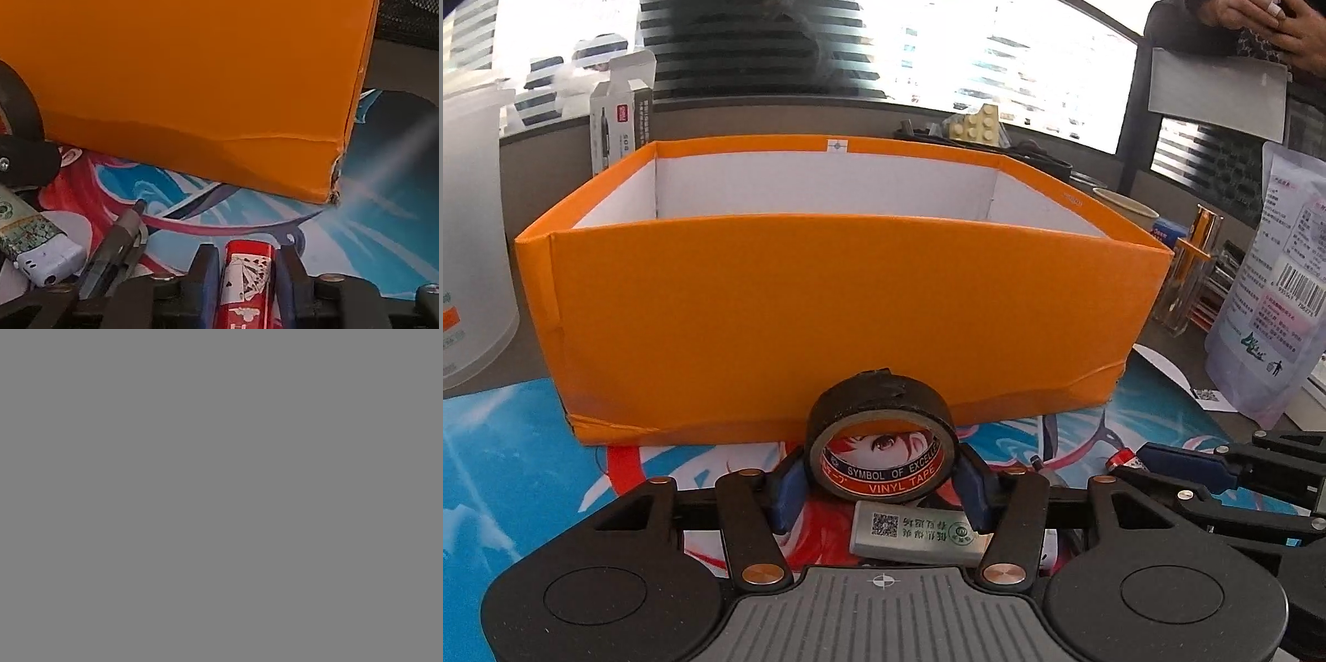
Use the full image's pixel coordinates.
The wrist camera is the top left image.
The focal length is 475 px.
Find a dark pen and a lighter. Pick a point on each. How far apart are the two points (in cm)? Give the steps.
Dark pen: pixel (115, 256), depth ≈ 16.7 cm
Lighter: pixel (27, 237), depth ≈ 16.7 cm
Gap in the image plane ≈ 3.7 cm
Depth gap = 16.7 - 16.7 = 0.0 cm
Straight-line distance = sqrt(gap in the image plane^2 + depth gap^2) = sqrt(3.7^2 + 0.0^2) = 3.7 cm
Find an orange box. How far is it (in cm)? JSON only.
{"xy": [134, 41], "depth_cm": 18.5}
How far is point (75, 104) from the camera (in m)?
0.21
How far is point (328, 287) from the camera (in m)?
0.10
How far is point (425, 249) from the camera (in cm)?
19.2
